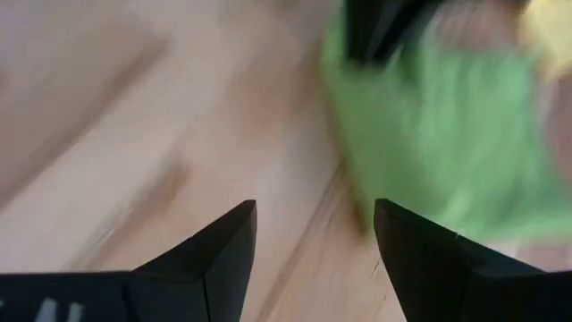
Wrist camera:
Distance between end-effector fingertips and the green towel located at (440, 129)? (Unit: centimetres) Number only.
14.4
